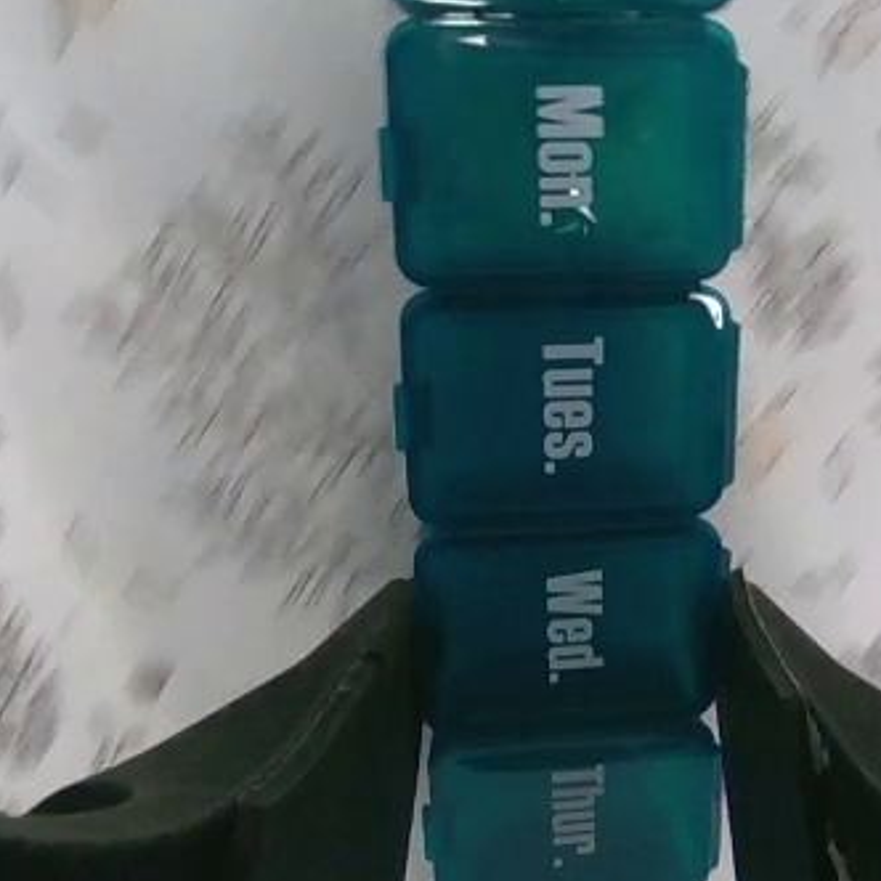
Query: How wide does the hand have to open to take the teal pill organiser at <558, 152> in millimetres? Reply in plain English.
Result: Something like 28 millimetres.
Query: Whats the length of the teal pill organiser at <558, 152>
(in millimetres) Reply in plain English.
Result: 41 millimetres or so.
